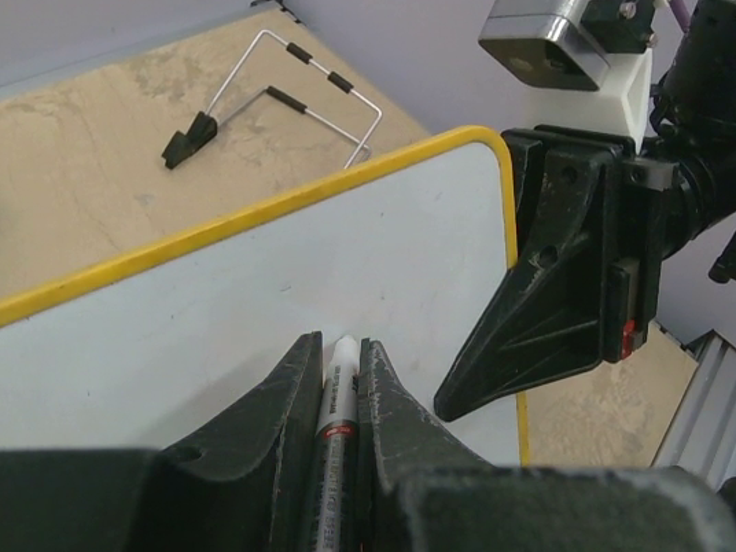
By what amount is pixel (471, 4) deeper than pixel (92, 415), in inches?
18.0 inches, approximately.
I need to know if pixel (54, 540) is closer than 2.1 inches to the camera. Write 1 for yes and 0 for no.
1
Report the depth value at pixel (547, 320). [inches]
Somewhere near 9.2 inches.
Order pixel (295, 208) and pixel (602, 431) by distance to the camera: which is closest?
Pixel (295, 208) sits closer.
